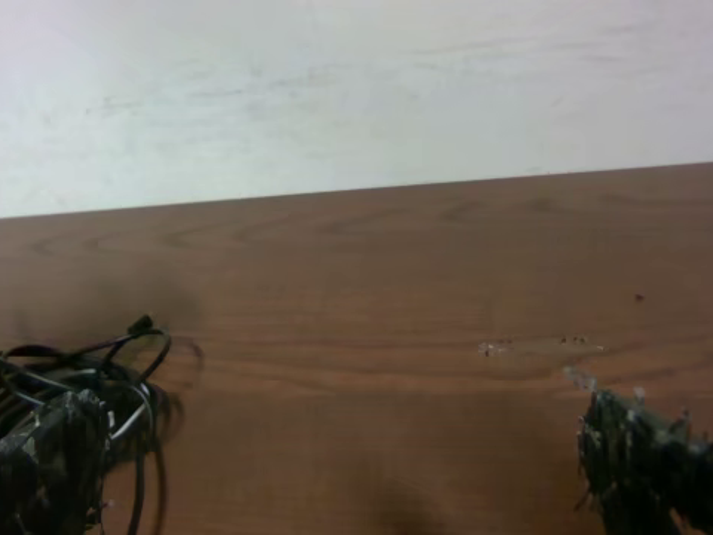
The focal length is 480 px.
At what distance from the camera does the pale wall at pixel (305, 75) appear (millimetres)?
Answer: 535
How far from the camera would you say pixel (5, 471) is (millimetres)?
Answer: 70
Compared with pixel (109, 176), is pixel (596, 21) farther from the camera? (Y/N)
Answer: N
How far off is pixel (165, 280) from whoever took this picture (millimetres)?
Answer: 480
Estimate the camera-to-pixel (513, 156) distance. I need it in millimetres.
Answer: 552
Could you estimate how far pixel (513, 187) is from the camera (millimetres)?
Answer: 554
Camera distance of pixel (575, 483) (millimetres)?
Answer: 253
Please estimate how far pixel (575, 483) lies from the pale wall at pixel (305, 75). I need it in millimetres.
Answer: 463
